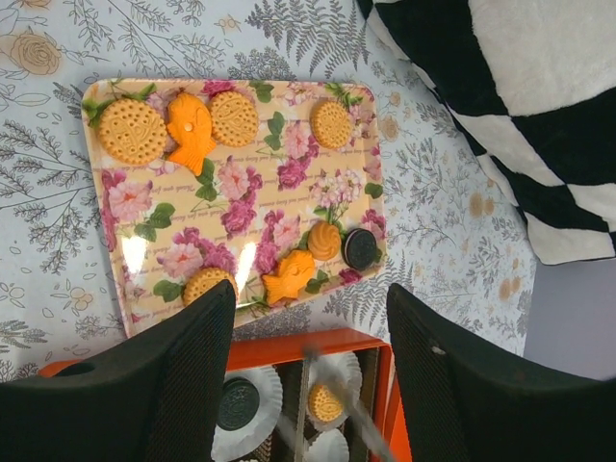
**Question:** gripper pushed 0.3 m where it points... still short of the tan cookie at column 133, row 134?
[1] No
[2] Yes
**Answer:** [1] No

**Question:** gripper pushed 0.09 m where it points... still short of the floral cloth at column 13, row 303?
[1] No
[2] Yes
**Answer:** [1] No

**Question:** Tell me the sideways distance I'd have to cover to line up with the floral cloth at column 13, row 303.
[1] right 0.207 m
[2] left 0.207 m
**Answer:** [2] left 0.207 m

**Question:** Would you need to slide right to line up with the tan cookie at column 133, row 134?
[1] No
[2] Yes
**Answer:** [1] No

